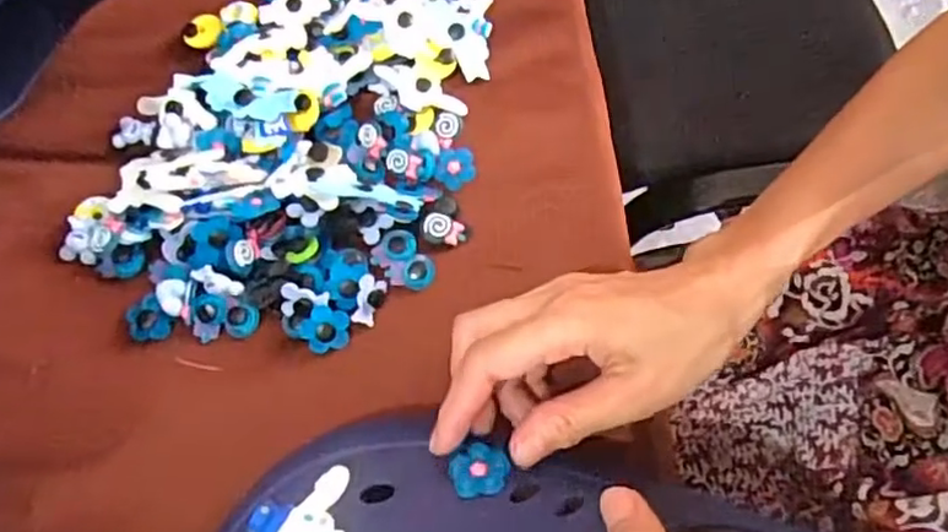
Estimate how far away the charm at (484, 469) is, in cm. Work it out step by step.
Opposite edges: (447, 469), (512, 469)
Actual size: about 2.7 cm
Apparent size = 512 - 447 = 65 px
Focal length: about 750 px
Distance = focal length * actual size / apparent size = 750 * 2.7 / 65 = 31.2 cm
